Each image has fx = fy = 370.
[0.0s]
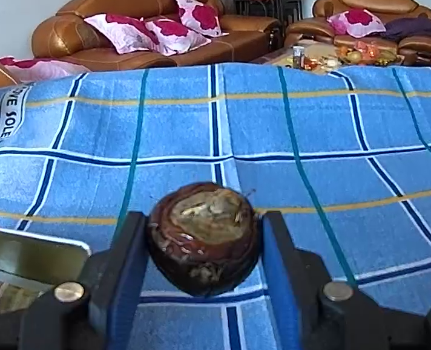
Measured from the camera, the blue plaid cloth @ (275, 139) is 36 centimetres away.
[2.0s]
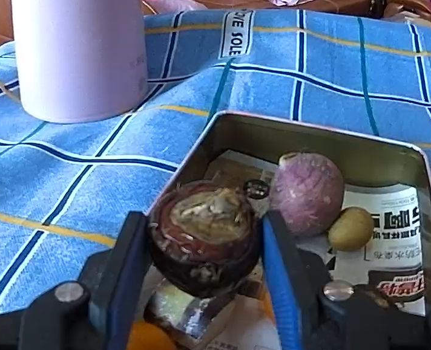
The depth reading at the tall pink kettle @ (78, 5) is 27 centimetres.
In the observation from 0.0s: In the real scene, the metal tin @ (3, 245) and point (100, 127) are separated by 18 centimetres, point to point.
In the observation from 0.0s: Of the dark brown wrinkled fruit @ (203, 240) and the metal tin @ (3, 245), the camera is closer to the dark brown wrinkled fruit.
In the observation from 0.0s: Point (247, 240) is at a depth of 11 centimetres.
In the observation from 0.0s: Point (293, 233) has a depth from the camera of 26 centimetres.
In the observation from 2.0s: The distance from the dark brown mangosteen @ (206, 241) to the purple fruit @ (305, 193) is 10 centimetres.
